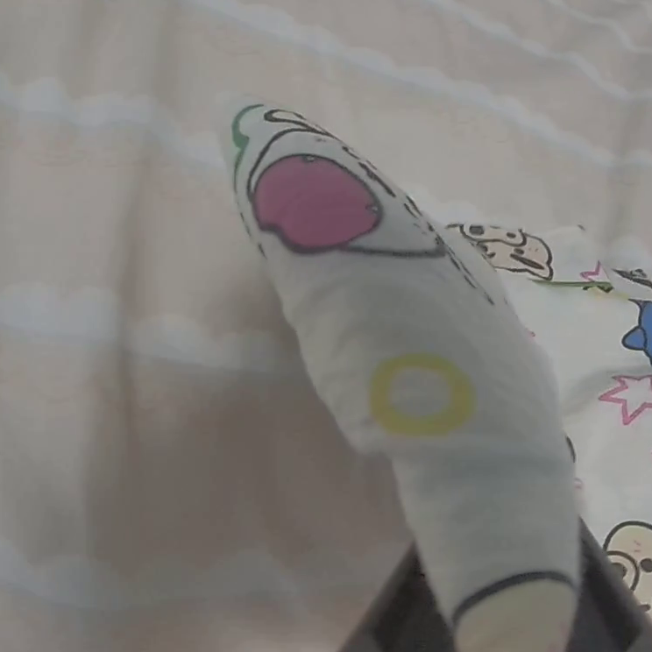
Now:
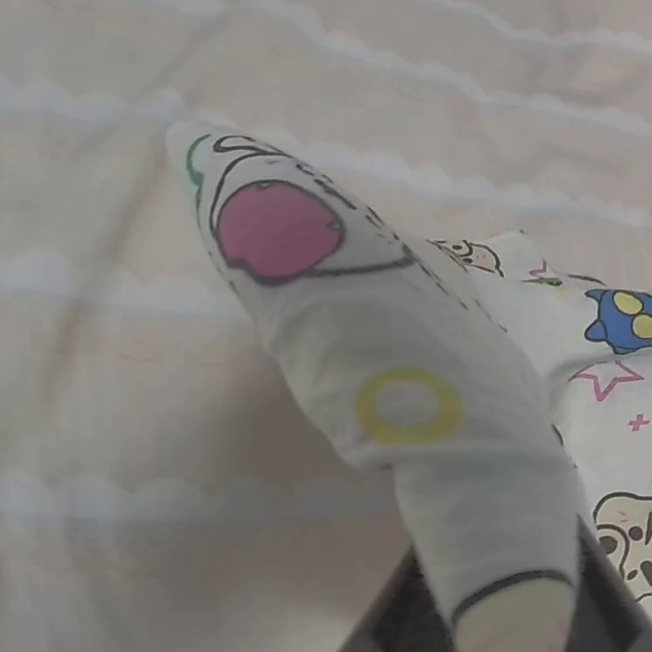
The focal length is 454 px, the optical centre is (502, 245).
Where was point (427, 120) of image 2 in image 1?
out of view
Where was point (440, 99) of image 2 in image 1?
out of view
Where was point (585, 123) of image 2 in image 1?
out of view
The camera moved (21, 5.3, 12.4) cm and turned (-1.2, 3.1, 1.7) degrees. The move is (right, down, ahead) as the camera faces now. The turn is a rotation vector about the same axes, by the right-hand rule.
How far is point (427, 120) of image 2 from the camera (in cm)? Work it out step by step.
Match in image 1: out of view, so can't triangulate
Depth by eye ~ 25.8 cm
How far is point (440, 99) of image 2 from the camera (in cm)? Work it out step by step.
Match in image 1: out of view, so can't triangulate
Depth by eye ~ 26.9 cm
